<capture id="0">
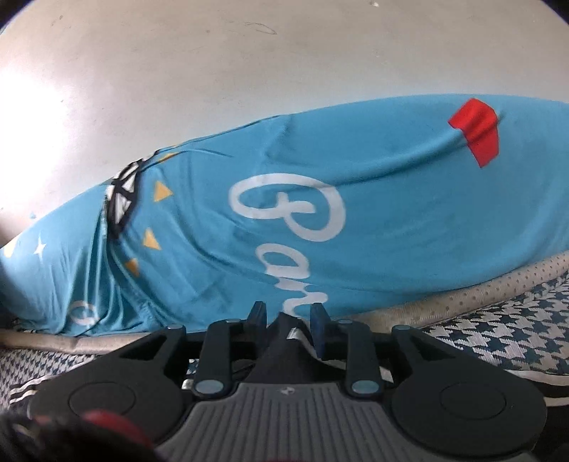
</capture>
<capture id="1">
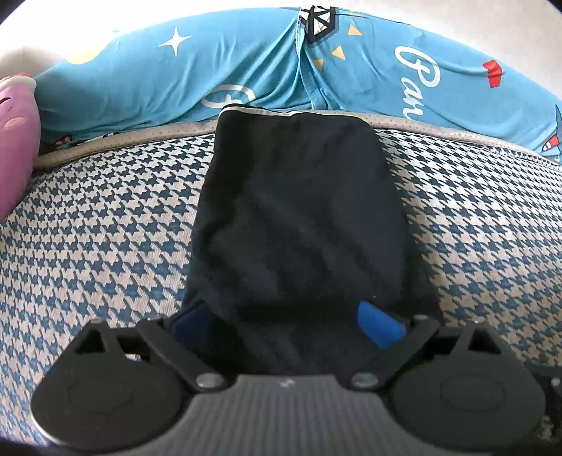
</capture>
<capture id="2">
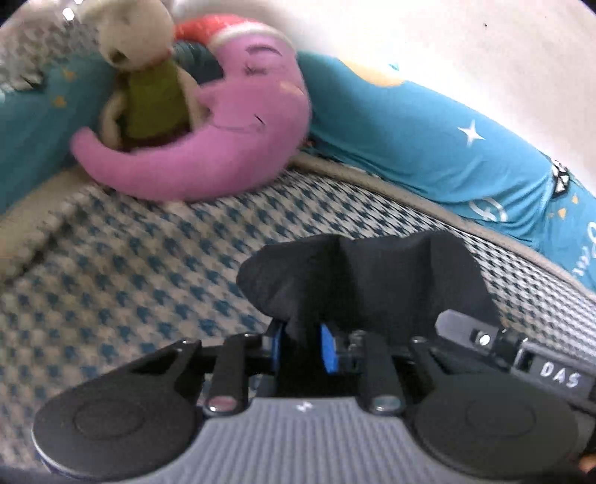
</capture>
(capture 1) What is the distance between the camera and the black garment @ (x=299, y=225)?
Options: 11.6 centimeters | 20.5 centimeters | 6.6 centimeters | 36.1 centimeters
20.5 centimeters
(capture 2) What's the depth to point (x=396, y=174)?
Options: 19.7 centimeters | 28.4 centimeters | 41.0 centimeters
41.0 centimeters
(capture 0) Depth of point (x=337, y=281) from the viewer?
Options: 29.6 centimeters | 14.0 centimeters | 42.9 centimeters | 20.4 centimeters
20.4 centimeters
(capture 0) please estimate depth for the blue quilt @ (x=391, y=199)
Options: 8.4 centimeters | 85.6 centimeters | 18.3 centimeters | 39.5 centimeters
18.3 centimeters
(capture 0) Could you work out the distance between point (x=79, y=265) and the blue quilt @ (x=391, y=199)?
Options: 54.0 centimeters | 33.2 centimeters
33.2 centimeters
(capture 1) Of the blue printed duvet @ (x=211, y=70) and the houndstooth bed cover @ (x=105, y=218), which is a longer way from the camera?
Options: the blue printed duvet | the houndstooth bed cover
the blue printed duvet
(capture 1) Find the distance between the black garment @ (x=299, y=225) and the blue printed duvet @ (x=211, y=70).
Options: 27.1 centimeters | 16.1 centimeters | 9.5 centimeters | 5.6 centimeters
27.1 centimeters
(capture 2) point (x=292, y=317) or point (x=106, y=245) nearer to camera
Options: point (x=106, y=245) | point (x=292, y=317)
point (x=292, y=317)
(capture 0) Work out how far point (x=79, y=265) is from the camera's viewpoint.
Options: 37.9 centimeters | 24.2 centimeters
24.2 centimeters
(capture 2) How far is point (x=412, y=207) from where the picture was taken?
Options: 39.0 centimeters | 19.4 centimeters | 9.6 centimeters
39.0 centimeters
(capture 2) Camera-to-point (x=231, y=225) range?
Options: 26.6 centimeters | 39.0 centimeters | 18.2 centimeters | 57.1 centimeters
26.6 centimeters
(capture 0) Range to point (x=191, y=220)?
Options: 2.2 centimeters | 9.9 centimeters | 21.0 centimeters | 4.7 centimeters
21.0 centimeters
